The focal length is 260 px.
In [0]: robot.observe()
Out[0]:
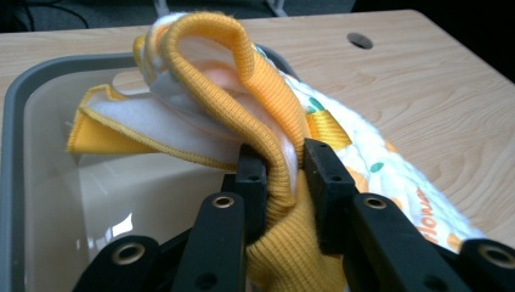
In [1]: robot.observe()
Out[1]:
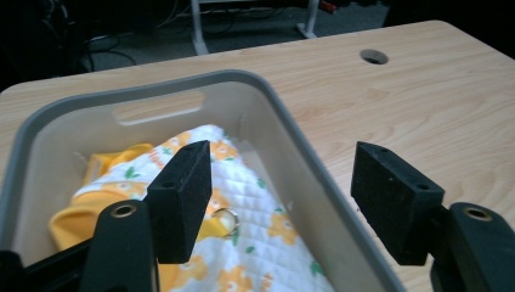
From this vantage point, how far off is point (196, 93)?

25.6 cm.

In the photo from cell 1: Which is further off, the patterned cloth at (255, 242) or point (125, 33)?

Point (125, 33).

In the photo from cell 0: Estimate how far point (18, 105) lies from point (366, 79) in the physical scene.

39.9 cm.

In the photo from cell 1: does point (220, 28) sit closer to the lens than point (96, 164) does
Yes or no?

No.

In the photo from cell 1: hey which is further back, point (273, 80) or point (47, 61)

Point (47, 61).

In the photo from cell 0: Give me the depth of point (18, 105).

15.2 cm.

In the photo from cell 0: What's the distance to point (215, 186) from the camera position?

24.3 cm.

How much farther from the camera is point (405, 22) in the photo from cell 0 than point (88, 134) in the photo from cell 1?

31.3 cm.

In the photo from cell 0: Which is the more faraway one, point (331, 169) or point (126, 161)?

Point (126, 161).

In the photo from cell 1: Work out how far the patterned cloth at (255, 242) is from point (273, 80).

25.6 cm.

